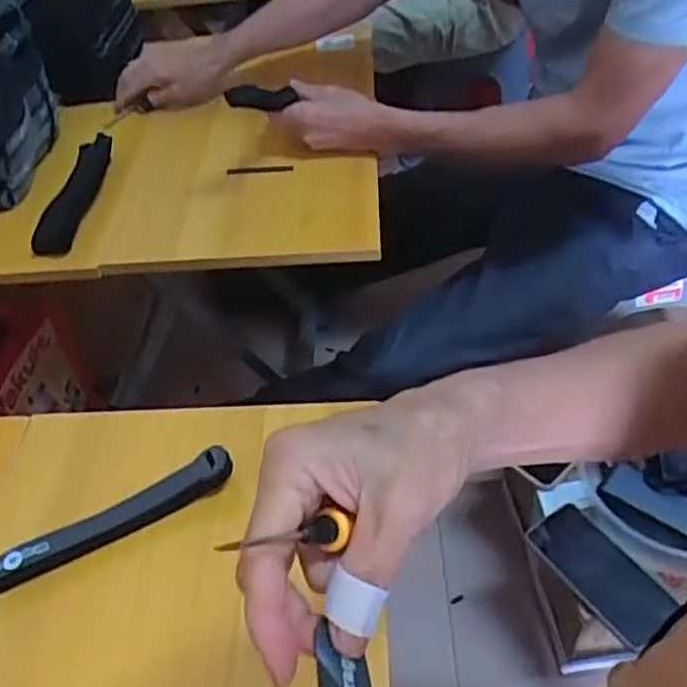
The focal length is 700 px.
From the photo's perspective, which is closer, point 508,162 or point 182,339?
point 508,162

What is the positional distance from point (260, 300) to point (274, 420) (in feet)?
2.286

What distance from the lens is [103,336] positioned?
1.097 m

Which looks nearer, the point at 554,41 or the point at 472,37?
the point at 554,41

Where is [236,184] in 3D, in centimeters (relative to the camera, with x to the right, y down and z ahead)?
(-12.9, -19.1, 83.0)

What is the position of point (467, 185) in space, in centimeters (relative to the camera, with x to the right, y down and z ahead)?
(17.8, -22.7, 99.9)

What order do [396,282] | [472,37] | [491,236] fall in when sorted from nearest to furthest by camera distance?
1. [491,236]
2. [396,282]
3. [472,37]

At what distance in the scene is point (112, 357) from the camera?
1.136 metres

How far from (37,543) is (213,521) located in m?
0.122

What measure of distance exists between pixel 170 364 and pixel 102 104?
16.54 inches

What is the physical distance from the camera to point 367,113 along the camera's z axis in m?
0.789

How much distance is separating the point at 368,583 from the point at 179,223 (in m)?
0.617

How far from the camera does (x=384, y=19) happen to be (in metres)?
1.258

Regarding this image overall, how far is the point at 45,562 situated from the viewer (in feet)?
1.549

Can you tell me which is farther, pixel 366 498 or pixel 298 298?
pixel 298 298

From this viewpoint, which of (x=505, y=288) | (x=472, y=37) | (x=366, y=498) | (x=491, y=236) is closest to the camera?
(x=366, y=498)

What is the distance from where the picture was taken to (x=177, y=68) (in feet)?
3.449

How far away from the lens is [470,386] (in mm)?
297

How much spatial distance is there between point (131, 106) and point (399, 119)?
1.404ft

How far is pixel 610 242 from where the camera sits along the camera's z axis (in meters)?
0.865

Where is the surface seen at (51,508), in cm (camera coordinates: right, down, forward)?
(-23.5, 13.3, 55.6)

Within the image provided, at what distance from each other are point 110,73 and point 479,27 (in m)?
0.792

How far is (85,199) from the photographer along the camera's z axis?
803 millimetres
